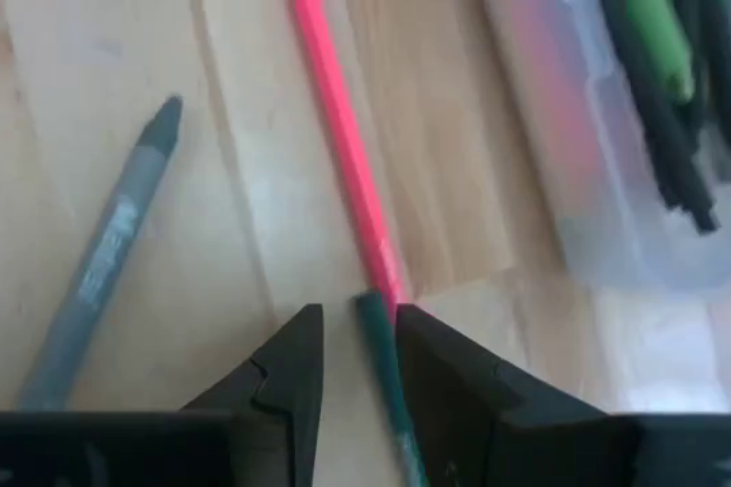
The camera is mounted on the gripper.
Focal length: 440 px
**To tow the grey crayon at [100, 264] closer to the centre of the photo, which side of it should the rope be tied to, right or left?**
right

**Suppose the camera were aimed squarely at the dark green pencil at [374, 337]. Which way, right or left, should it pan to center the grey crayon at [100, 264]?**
left

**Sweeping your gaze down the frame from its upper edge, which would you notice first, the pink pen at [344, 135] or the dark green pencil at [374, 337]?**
the pink pen

